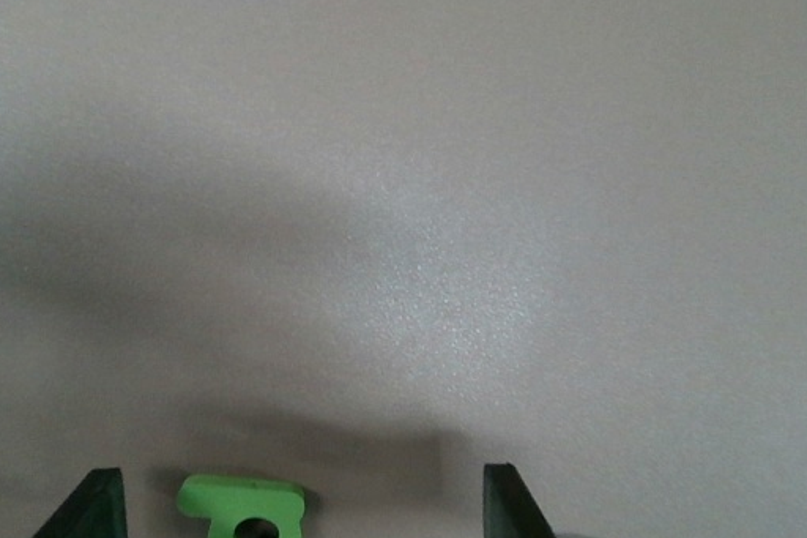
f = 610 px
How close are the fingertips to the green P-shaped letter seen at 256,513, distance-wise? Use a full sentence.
The distance from the fingertips to the green P-shaped letter seen at 256,513 is 1.6 centimetres.
